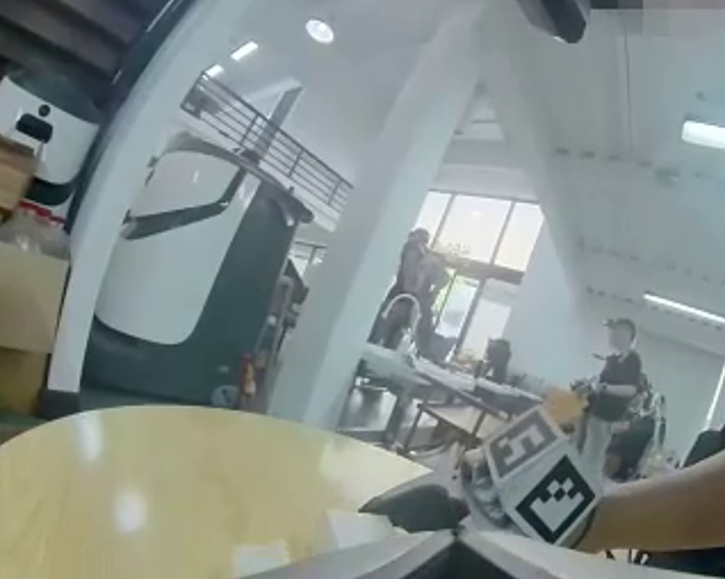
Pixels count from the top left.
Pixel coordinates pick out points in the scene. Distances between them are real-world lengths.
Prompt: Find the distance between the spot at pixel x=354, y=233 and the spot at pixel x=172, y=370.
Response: 0.92 metres

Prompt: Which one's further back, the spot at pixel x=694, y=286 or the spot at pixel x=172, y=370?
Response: the spot at pixel x=694, y=286

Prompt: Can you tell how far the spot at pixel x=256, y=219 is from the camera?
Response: 1.53 metres

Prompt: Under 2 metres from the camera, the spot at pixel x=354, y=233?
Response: yes

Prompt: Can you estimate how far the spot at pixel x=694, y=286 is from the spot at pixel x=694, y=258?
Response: 0.69 metres

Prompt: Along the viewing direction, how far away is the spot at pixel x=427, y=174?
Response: 1.54 metres

